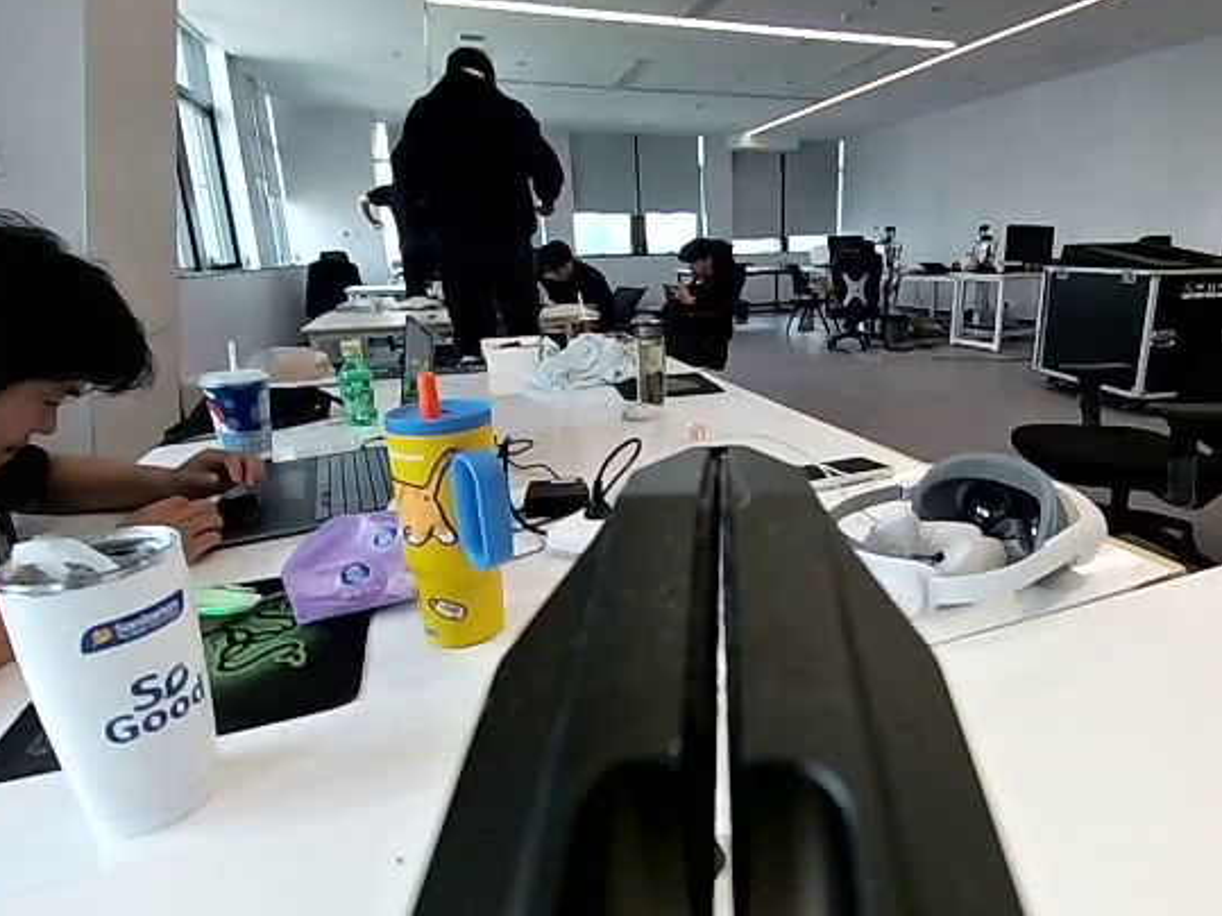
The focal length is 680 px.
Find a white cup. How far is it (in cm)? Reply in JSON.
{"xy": [107, 679], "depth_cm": 37.6}
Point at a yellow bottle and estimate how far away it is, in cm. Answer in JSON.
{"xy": [450, 533], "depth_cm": 57.0}
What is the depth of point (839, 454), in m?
1.063
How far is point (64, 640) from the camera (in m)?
0.363
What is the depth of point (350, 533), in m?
0.648
